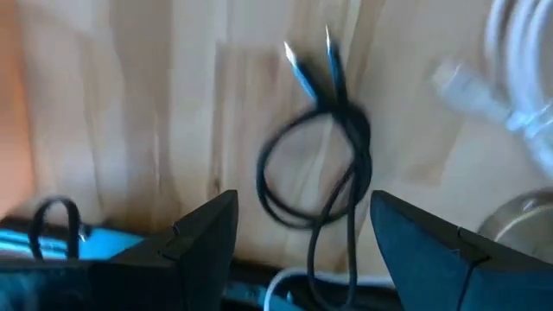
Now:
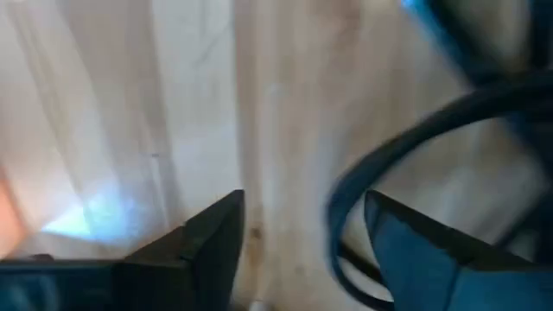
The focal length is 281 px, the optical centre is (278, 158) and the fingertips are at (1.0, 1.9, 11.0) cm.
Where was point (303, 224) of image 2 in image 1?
[245, 176]
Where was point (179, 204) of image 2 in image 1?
[168, 163]
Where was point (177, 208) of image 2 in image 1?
[166, 165]
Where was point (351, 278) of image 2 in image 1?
[271, 209]
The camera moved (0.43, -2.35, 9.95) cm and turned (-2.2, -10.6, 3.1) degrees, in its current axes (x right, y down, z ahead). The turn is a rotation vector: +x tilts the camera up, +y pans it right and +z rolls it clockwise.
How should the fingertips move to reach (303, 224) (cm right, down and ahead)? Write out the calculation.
Match in image 1: (245, 176)
Lens distortion: small
Corrected for the turn = (245, 176) rotated by (2.2, 10.6, -3.1) degrees = (298, 165)
Disparity in y = 165 - 224 = -59 px
Pixels from centre = 165 - 158 = 7 px
Depth = (focal length × move down - pixels from centre × move ahead) / disparity = (281 × (-2.35) - 7 × 9.95) / (-59) = (-660.35 - 69.65) / (-59) = -730 / (-59) = 12.4 cm
Right of the camera = (x - centre x) × depth / focal length = (303 - 278) × 12.4 / 281 = 1.1 cm
Down from the camera = (y - centre y) × depth / focal length = (224 - 158) × 12.4 / 281 = 2.9 cm
From the fingertips = (right, down, depth) - fingertips = (1.1, 2.9, 12.4) - (1.0, 1.9, 11.0) = (0.1, 1.0, 1.4) cm
Would closing now pinch that exact spot? maybe
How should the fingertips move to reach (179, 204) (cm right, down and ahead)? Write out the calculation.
Match in image 1: (168, 163)
Lens distortion: small
Corrected for the turn = (168, 163) rotated by (2.2, 10.6, -3.1) degrees = (225, 156)
Disparity in y = 156 - 204 = -48 px
Pixels from centre = 156 - 158 = -2 px
Depth = (focal length × move down - pixels from centre × move ahead) / disparity = (281 × (-2.35) - (-2) × 9.95) / (-48) = (-660.35 - (-19.9)) / (-48) = -640.45 / (-48) = 13.3 cm
Right of the camera = (x - centre x) × depth / focal length = (179 - 278) × 13.3 / 281 = -4.7 cm
Down from the camera = (y - centre y) × depth / focal length = (204 - 158) × 13.3 / 281 = 2.2 cm
From the fingertips = (right, down, depth) - fingertips = (-4.7, 2.2, 13.3) - (1.0, 1.9, 11.0) = (-5.7, 0.3, 2.3) cm
Would closing now pinch that exact spot? no
